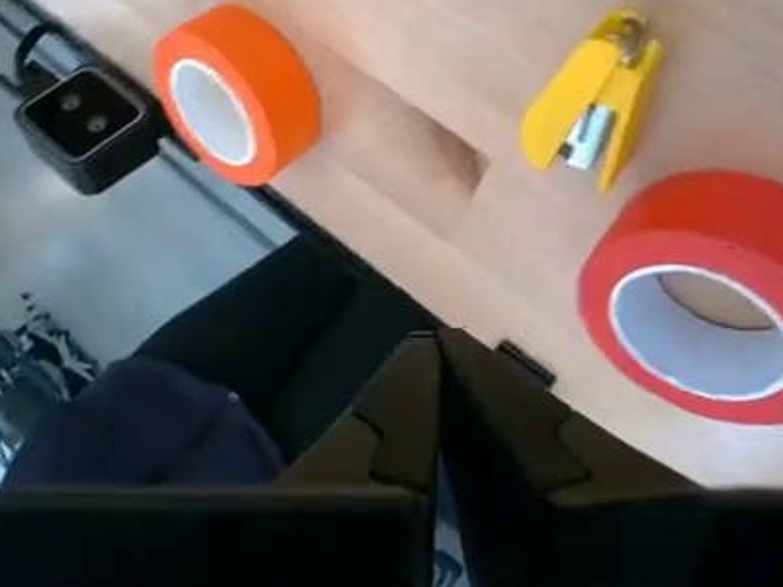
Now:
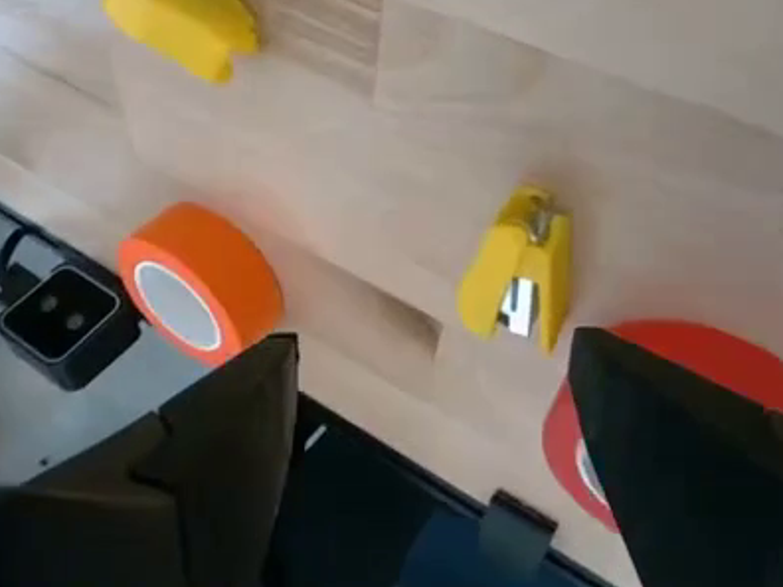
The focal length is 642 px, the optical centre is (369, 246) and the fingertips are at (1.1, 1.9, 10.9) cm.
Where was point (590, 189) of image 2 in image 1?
[695, 15]
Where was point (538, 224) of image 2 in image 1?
[633, 45]
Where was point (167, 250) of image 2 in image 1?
[213, 46]
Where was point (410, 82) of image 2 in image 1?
out of view
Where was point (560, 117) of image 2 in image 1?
out of view
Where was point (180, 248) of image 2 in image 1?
[226, 47]
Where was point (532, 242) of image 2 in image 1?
[624, 63]
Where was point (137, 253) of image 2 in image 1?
[178, 50]
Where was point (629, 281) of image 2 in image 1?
[706, 126]
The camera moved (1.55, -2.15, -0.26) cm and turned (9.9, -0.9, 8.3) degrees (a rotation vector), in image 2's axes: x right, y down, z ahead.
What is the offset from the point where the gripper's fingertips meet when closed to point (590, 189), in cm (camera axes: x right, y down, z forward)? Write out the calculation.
Match in image 1: (695, 15)
Lens distortion: small
Corrected for the turn = (695, 15) rotated by (-9.9, 0.9, -8.3) degrees = (663, 90)
Parallax in y = 90 − 189 = -99 px
Pixels from centre = 90 − 246 = -156 px
Depth = (focal length × move down − pixels from centre × move ahead) ÷ parallax = (642 × (-2.15) − (-156) × (-0.26)) ÷ (-99) = (-1380.3 − 40.56) ÷ (-99) = -1420.86 ÷ (-99) = 14.4 cm
Right of the camera = (x − centre x) × depth ÷ focal length = (590 − 369) × 14.4 ÷ 642 = 5.0 cm
Down from the camera = (y − centre y) × depth ÷ focal length = (189 − 246) × 14.4 ÷ 642 = -1.3 cm
Offset = (right, down, depth) − fingertips = (5.0, -1.3, 14.4) − (1.1, 1.9, 10.9) = (3.9, -3.2, 3.5) cm
Between the fingers? no
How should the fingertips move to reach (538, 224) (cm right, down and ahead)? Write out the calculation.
Match in image 1: (633, 45)
Lens distortion: small
Corrected for the turn = (633, 45) rotated by (-9.9, 0.9, -8.3) degrees = (610, 126)
Parallax in y = 126 − 224 = -98 px
Pixels from centre = 126 − 246 = -120 px
Depth = (focal length × move down − pixels from centre × move ahead) ÷ parallax = (642 × (-2.15) − (-120) × (-0.26)) ÷ (-98) = (-1380.3 − 31.2) ÷ (-98) = -1411.5 ÷ (-98) = 14.4 cm
Right of the camera = (x − centre x) × depth ÷ focal length = (538 − 369) × 14.4 ÷ 642 = 3.8 cm
Down from the camera = (y − centre y) × depth ÷ focal length = (224 − 246) × 14.4 ÷ 642 = -0.5 cm
Offset = (right, down, depth) − fingertips = (3.8, -0.5, 14.4) − (1.1, 1.9, 10.9) = (2.7, -2.4, 3.5) cm
Between the fingers? no
